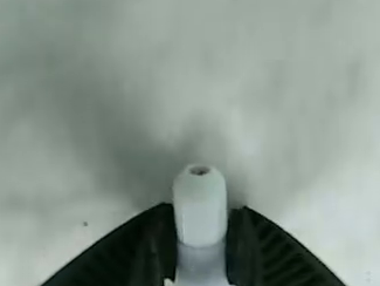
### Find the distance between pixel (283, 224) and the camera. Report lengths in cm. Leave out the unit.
14.6

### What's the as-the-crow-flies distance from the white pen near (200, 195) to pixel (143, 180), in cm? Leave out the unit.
2.4

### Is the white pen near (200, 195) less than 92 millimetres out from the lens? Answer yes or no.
no

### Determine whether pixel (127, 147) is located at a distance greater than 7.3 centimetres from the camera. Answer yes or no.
yes

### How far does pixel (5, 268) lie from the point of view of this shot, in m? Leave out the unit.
0.148

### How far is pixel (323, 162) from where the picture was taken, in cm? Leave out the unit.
13.7

